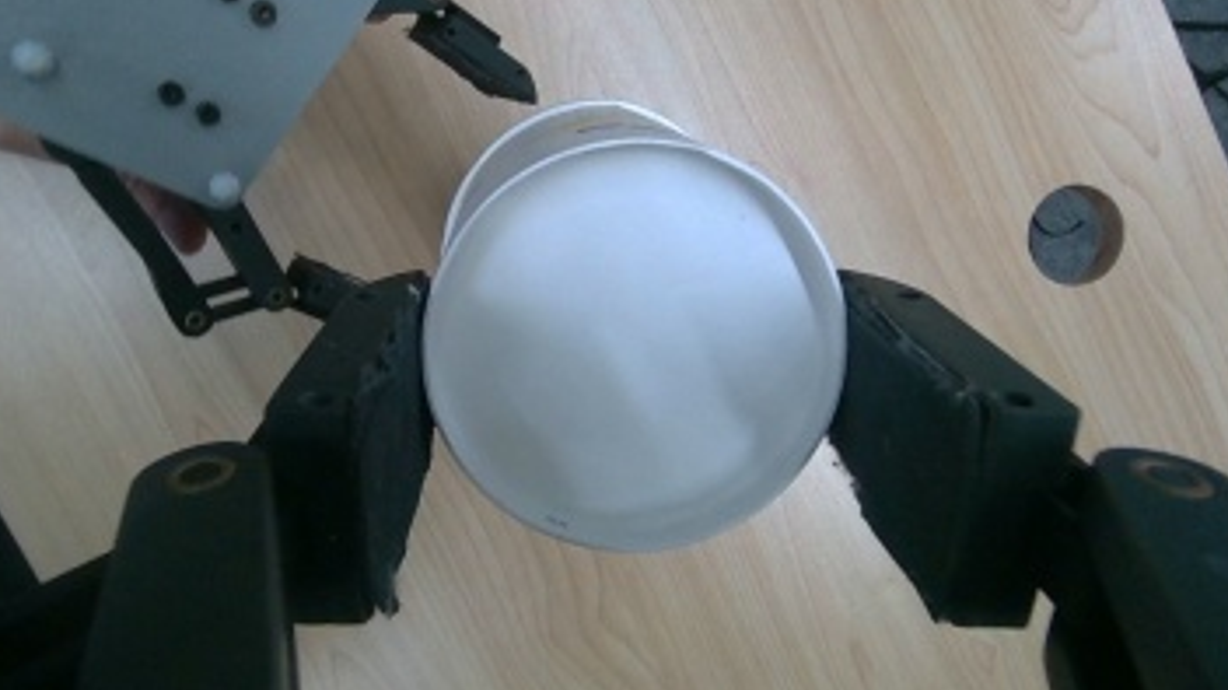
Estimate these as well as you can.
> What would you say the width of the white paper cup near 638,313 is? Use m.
Around 0.051 metres, I'd say.
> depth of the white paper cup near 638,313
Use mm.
Its depth is about 92 millimetres.
